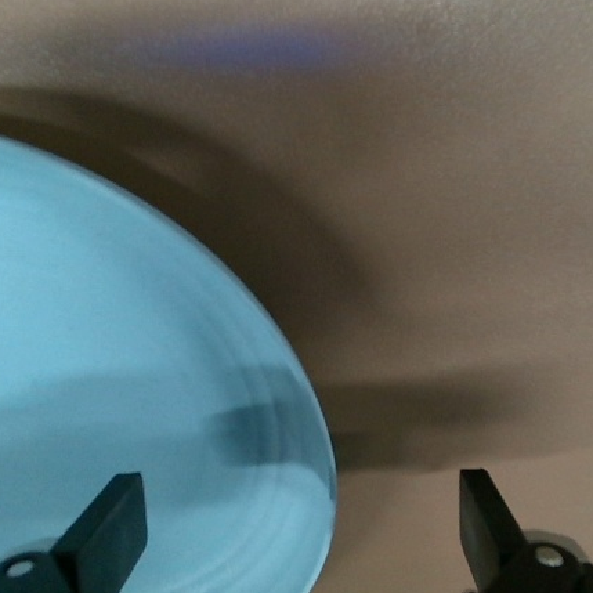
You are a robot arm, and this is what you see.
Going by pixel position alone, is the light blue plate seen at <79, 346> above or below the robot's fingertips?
The light blue plate seen at <79, 346> appears above the robot's fingertips in the camera image.

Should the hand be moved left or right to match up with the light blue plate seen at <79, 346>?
From what I can see, left.

